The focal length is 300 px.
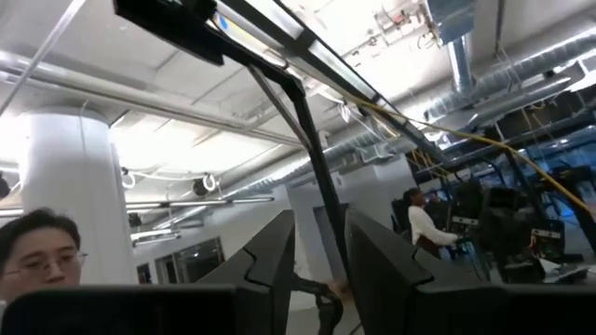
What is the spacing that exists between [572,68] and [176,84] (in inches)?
220.63

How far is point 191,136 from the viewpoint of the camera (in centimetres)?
383.8

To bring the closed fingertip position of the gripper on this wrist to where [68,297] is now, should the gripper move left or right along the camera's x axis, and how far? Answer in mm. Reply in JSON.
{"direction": "left", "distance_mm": 37}

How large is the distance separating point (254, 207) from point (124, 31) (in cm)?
398.8

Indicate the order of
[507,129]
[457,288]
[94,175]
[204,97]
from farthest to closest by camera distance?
1. [507,129]
2. [204,97]
3. [94,175]
4. [457,288]

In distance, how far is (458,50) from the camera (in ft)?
11.05

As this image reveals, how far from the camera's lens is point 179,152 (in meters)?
4.15

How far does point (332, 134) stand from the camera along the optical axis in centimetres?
530.8

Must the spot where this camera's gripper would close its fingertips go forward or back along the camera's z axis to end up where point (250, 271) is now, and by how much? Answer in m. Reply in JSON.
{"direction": "back", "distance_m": 0.046}

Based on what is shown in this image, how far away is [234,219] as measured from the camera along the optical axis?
5.60 m

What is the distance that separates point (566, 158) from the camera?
4800 millimetres

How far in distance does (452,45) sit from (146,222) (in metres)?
5.14

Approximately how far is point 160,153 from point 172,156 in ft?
0.78

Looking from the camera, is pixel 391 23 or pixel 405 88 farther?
pixel 405 88

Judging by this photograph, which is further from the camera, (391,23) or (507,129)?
(507,129)

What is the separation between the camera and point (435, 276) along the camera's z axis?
0.06 metres

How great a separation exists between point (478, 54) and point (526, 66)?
865mm

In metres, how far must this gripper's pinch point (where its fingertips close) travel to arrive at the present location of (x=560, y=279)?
1.32

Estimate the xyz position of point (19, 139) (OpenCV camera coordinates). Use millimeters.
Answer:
(-2430, -276, 2642)

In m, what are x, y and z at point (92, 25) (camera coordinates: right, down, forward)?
(-1.398, -1.000, 2.070)

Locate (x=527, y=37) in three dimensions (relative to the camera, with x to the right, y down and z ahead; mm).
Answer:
(3062, -1751, 3957)

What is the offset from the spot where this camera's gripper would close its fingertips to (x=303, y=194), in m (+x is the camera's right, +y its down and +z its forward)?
(0.140, 0.465, 5.859)

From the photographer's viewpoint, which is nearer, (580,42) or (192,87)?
(192,87)

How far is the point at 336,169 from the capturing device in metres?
5.82

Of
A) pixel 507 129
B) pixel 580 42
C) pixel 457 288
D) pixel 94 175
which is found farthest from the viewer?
pixel 507 129

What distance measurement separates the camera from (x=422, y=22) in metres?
2.79

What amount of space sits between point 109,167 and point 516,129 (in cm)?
612.1
